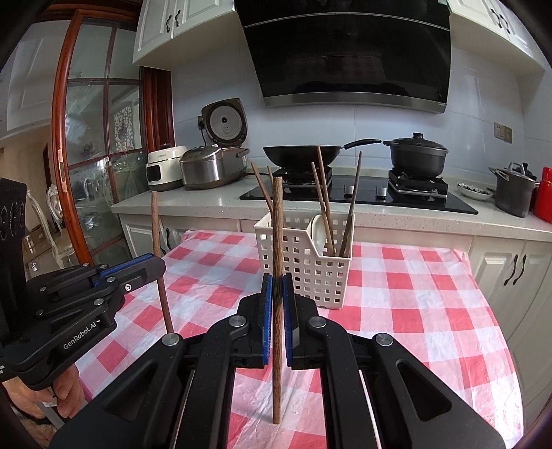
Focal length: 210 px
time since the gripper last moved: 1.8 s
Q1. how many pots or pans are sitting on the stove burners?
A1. two

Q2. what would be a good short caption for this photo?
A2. black gripper in a kitchen

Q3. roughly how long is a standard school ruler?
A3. about 30 cm

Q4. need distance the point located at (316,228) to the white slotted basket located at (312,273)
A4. 82mm.

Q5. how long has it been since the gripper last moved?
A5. it's been 1.8 s since the gripper last moved.

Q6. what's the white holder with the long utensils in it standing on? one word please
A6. table

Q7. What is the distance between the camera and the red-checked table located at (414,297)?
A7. 333mm.

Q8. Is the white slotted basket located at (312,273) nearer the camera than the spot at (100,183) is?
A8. Yes.

